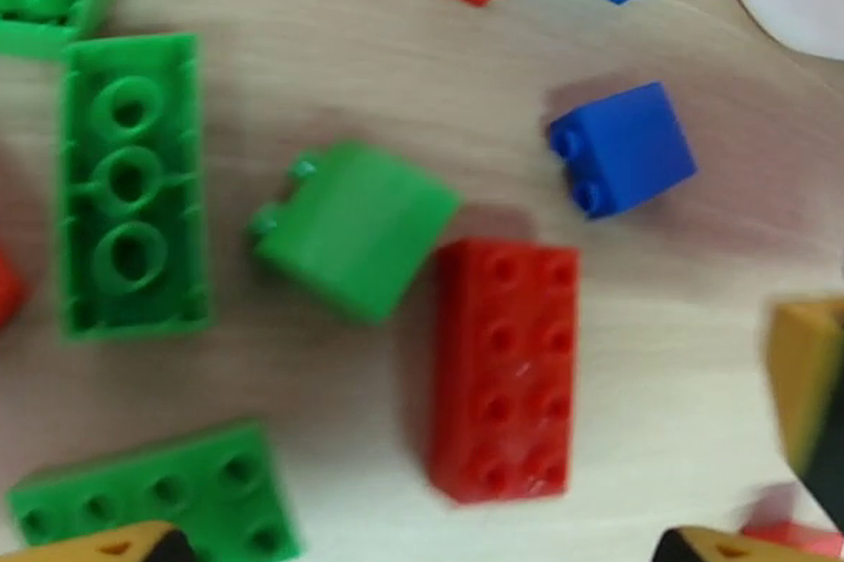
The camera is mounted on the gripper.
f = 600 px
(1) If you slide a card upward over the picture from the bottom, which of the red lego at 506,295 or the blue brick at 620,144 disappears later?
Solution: the blue brick
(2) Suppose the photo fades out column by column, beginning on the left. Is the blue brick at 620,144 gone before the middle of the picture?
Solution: no
